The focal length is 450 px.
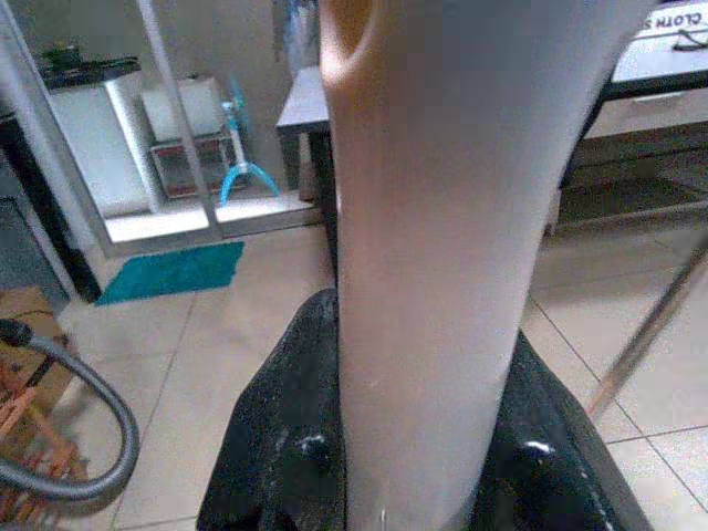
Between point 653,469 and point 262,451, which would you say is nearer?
point 262,451

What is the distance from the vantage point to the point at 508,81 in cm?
5.0

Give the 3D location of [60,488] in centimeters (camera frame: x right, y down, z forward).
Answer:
(-50.0, 38.0, 75.6)

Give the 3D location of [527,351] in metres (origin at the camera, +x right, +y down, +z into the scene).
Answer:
(0.026, 0.013, 0.068)

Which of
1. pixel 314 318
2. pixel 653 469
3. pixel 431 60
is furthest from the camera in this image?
pixel 653 469

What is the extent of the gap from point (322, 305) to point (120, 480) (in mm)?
1004

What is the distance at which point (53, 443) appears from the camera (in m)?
0.85

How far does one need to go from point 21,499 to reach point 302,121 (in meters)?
0.81

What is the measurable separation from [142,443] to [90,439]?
0.13 meters

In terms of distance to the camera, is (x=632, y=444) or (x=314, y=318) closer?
(x=314, y=318)

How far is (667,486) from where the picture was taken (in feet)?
2.60

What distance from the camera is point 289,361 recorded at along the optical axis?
65 mm

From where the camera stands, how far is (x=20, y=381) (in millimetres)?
846

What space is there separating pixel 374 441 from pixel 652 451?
1013 mm

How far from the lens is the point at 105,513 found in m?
0.85

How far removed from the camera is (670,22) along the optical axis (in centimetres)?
92.7

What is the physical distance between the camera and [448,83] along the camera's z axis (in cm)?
5.1

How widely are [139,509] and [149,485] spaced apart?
4.7 cm

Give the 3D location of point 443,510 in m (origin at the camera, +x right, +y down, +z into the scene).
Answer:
(0.012, 0.035, 0.063)

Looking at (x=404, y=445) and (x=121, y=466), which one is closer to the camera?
(x=404, y=445)

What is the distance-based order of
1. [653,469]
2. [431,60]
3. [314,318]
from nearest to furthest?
[431,60]
[314,318]
[653,469]

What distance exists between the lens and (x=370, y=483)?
0.07 meters

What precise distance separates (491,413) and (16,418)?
98.8 cm
